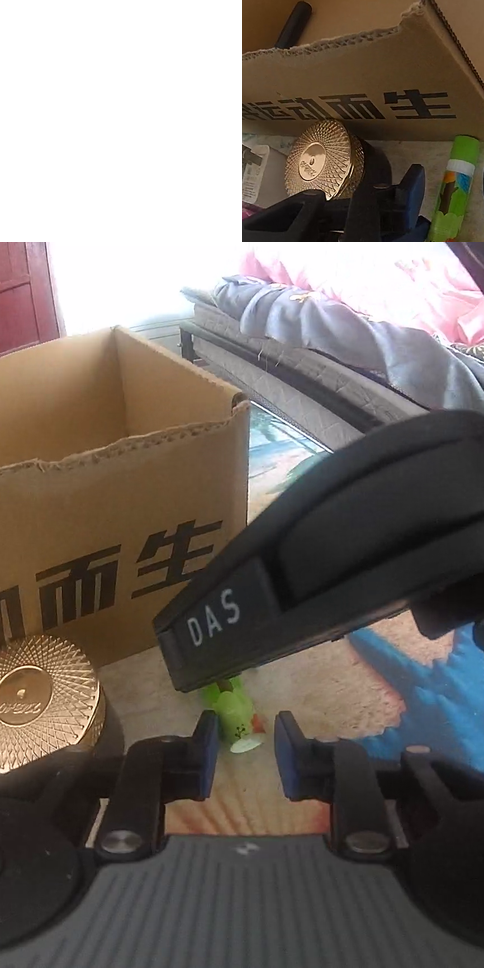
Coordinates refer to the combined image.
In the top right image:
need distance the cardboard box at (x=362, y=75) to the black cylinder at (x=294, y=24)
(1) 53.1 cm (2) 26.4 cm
2
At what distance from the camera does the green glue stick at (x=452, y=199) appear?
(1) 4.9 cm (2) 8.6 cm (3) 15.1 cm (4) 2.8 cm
3
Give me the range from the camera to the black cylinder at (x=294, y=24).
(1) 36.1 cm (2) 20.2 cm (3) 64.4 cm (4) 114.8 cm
1
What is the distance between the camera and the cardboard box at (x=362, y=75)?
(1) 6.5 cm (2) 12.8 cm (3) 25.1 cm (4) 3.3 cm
2
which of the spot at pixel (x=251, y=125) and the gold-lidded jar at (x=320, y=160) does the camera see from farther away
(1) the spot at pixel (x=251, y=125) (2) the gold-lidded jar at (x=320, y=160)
1
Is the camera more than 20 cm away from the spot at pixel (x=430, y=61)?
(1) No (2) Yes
1
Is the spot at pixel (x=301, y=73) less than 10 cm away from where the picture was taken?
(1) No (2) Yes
1
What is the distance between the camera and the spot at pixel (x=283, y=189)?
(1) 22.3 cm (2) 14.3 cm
1
